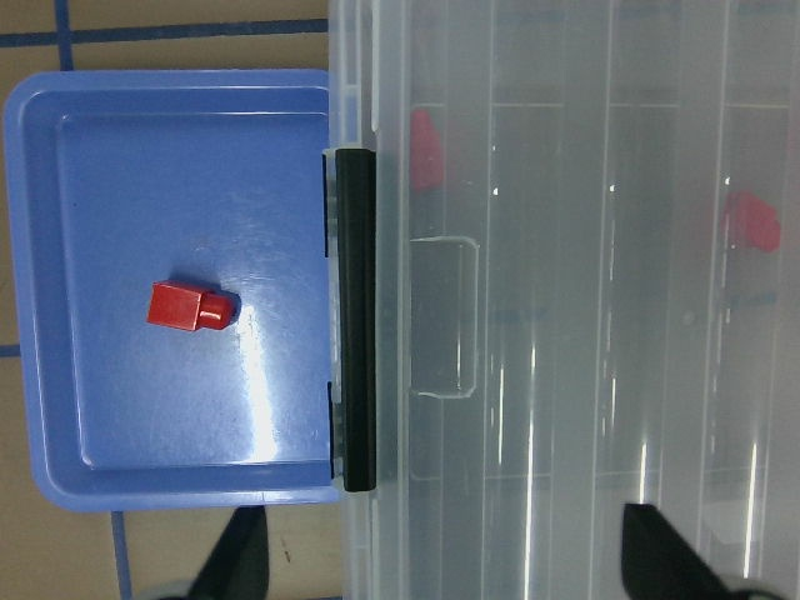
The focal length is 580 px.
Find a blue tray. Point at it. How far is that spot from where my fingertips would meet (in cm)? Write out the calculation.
Where the fingertips would meet: pixel (447, 509), depth ~ 16.0 cm
Blue tray: pixel (148, 178), depth ~ 45.3 cm
Forward = object depth - fingertip depth = 45.3 - 16.0 = 29.3 cm
Right of the fingertips ~ -21.3 cm
Down from the fingertips ~ -15.4 cm
Total distance = sqrt(forward**2 + right**2 + down**2) = sqrt(29.3**2 + (-21.3)**2 + (-15.4)**2) = 39.4 cm
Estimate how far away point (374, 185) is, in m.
0.295
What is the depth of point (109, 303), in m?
0.461
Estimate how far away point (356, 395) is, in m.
0.303
